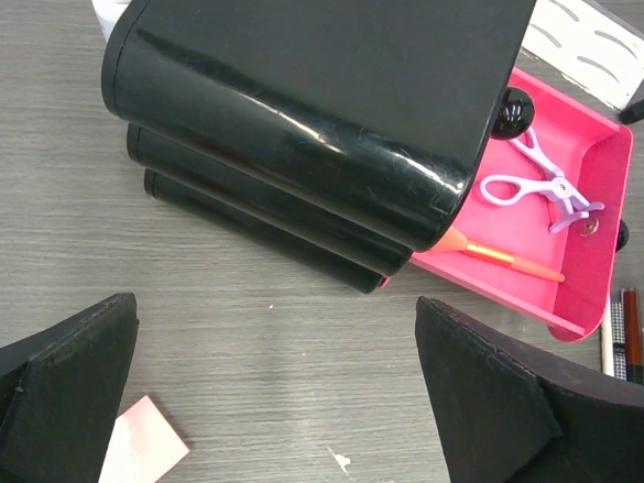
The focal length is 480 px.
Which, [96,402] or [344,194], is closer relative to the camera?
[96,402]

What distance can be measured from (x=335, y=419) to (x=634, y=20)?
0.52 metres

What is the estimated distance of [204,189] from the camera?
0.30 meters

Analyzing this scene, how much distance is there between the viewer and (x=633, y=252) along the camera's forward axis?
0.45 metres

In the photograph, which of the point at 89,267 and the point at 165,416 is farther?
the point at 89,267

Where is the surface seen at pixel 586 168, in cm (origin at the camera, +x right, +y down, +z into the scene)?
(21.2, -5.9, 40.1)

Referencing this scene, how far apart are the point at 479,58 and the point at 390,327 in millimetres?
217

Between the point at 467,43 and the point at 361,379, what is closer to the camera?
the point at 467,43

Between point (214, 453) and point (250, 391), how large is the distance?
5.1cm

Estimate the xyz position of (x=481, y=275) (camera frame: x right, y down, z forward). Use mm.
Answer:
(114, 25, 354)

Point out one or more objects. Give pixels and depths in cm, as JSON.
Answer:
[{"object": "pink card", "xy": [142, 454], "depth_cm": 32.3}]

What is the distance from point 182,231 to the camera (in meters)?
0.39

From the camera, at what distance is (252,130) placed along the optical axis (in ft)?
0.74

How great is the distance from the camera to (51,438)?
89 millimetres

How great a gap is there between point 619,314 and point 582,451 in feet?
1.38

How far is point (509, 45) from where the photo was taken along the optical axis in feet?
0.84

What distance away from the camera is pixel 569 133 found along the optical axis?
40.3cm

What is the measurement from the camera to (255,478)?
340 millimetres
